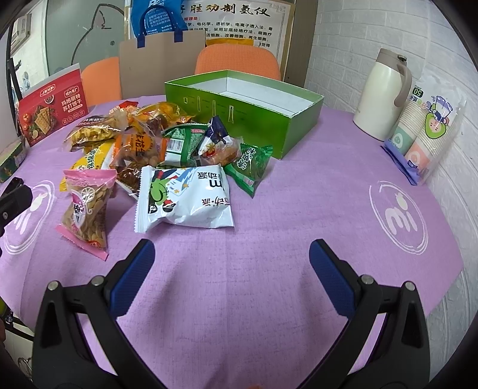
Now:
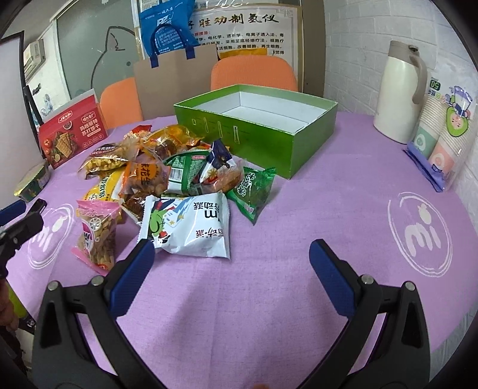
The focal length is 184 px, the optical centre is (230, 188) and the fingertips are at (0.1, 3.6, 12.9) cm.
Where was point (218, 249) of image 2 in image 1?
[223, 218]
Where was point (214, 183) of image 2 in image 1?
[212, 156]
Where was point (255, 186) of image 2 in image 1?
[255, 161]
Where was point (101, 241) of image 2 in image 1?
[94, 214]
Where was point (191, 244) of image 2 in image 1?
[197, 213]
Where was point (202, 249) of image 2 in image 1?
[207, 218]
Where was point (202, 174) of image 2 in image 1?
[201, 147]
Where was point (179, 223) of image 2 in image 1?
[185, 192]
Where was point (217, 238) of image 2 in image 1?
[224, 206]
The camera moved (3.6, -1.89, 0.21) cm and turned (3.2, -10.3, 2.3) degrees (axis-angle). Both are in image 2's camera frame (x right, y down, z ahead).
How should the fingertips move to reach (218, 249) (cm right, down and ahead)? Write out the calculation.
In image 1: (223, 218)
Lens distortion: small
Without the rotation = (223, 218) rotated by (-3.2, 10.3, -2.3) degrees = (258, 229)
Disparity in x = 258 − 218 = 40 px
Pixels from centre = 258 − 230 = 28 px
Depth = (focal length × move right − pixels from centre × move ahead) ÷ disparity = (184 × 3.6 − 28 × 0.21) ÷ 40 = (662.4 − 5.88) ÷ 40 = 656.52 ÷ 40 = 16.4 cm
Right of the camera ≈ -1.2 cm
Down from the camera ≈ 5.6 cm
From the fingertips = (right, down, depth) − fingertips = (-1.2, 5.6, 16.4) − (0.1, 3.6, 12.9) = (-1.3, 2.0, 3.5) cm
Between the fingers? no
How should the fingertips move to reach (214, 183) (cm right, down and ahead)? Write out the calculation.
In image 1: (212, 156)
Lens distortion: small
Without the rotation = (212, 156) rotated by (-3.2, 10.3, -2.3) degrees = (244, 167)
Disparity in x = 244 − 214 = 30 px
Pixels from centre = 244 − 230 = 14 px
Depth = (focal length × move right − pixels from centre × move ahead) ÷ disparity = (184 × 3.6 − 14 × 0.21) ÷ 30 = (662.4 − 2.94) ÷ 30 = 659.46 ÷ 30 = 22.0 cm
Right of the camera = (x − centre x) × depth ÷ focal length = (214 − 230) × 22.0 ÷ 184 = -1.9 cm
Down from the camera = (y − centre y) × depth ÷ focal length = (183 − 188) × 22.0 ÷ 184 = -0.6 cm
From the fingertips = (right, down, depth) − fingertips = (-1.9, -0.6, 22.0) − (0.1, 3.6, 12.9) = (-2.0, -4.2, 9.1) cm
Between the fingers? no
